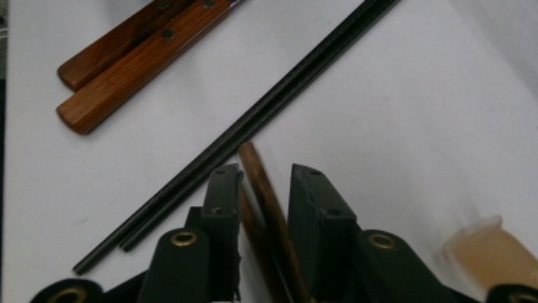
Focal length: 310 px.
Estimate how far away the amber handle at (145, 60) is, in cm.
14.1
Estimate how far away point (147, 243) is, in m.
0.121
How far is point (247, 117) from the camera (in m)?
0.137
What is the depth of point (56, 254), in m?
0.120
